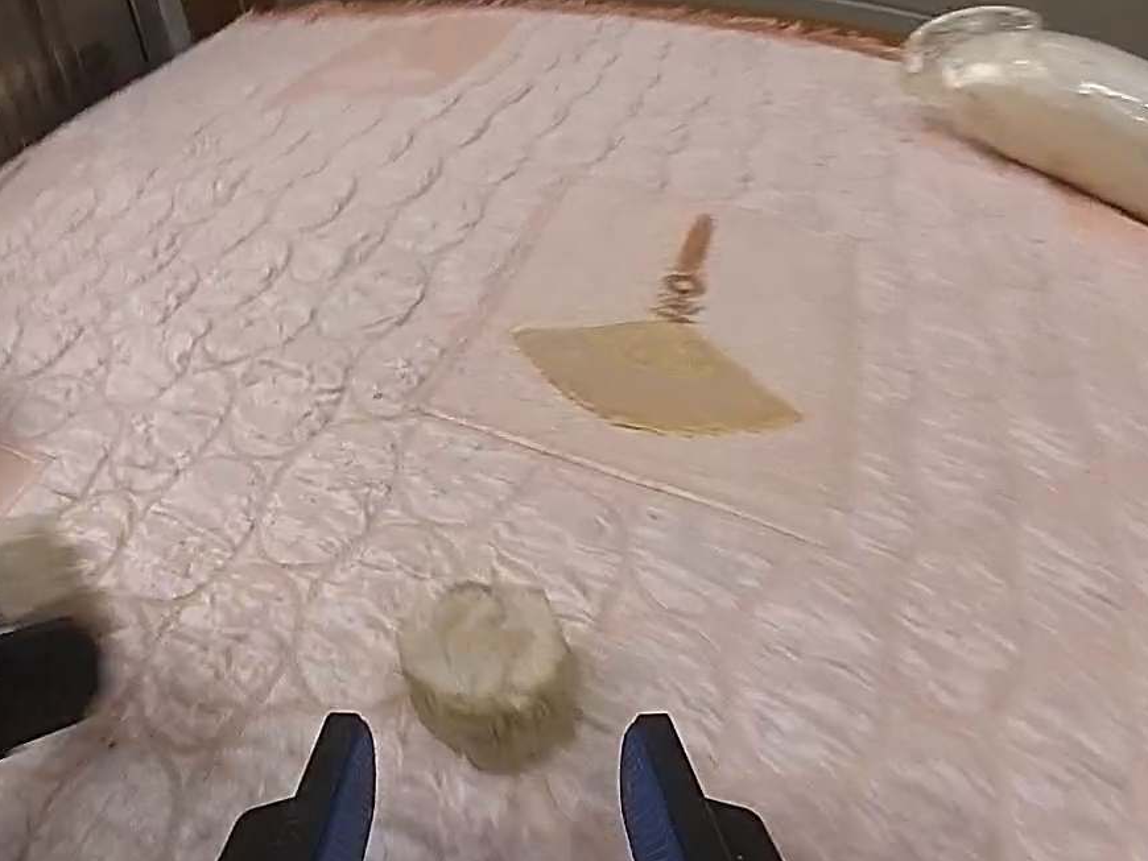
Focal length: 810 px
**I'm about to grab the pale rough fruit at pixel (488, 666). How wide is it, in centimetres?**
It measures about 2.8 cm.

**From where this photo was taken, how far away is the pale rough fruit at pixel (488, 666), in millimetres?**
It's roughly 132 mm from the lens.

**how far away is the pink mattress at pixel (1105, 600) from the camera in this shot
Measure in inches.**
Close to 5.5 in.

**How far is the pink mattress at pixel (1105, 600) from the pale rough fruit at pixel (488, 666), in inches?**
Straight line: 5.3 in.

